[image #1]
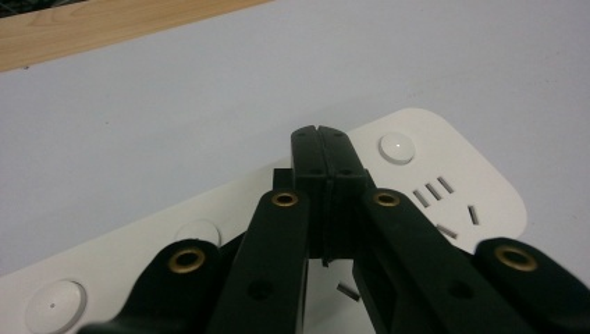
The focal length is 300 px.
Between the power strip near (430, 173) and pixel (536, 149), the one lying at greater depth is pixel (536, 149).
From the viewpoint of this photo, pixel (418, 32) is 227 millimeters away.
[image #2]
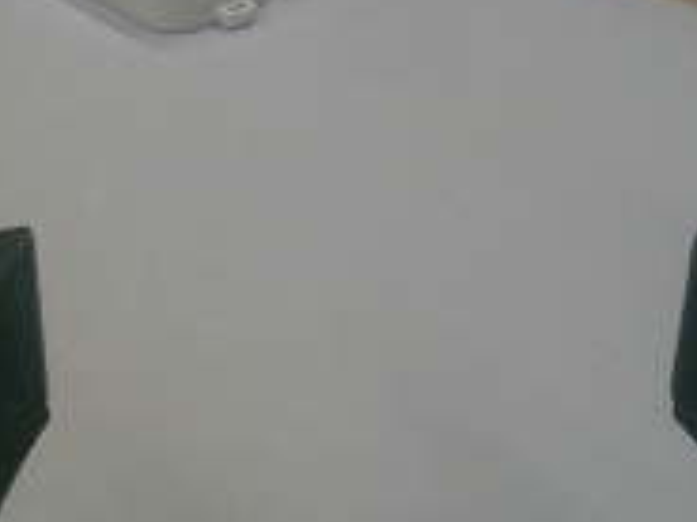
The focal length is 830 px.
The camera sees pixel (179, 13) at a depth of 351 millimeters.
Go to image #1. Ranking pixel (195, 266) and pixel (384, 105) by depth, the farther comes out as pixel (384, 105).
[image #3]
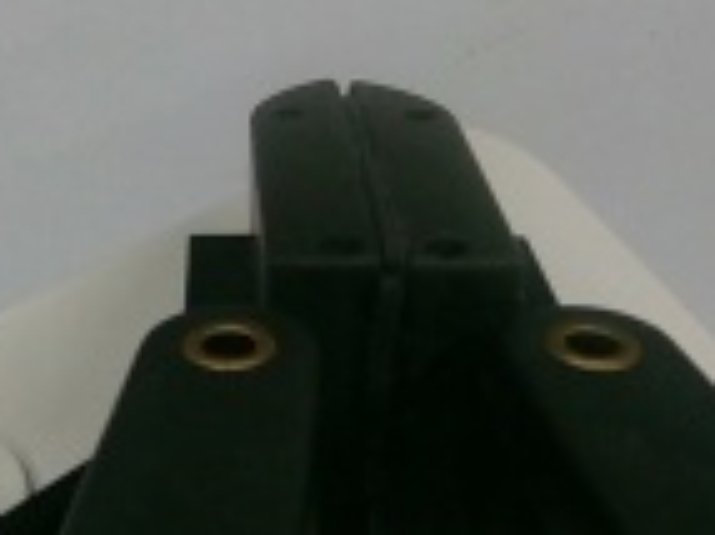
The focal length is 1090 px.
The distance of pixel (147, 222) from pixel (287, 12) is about 48 millimeters.
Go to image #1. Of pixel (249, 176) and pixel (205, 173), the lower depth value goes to pixel (249, 176).
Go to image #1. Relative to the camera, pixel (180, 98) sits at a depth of 177 millimeters.
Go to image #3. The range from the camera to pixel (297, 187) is 87 millimeters.
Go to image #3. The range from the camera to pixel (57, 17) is 174 millimeters.
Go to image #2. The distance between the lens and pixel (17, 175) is 270 millimeters.
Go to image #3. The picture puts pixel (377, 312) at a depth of 78 millimeters.
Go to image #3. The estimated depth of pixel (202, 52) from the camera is 172 millimeters.
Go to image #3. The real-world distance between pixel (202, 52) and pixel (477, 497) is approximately 106 millimeters.
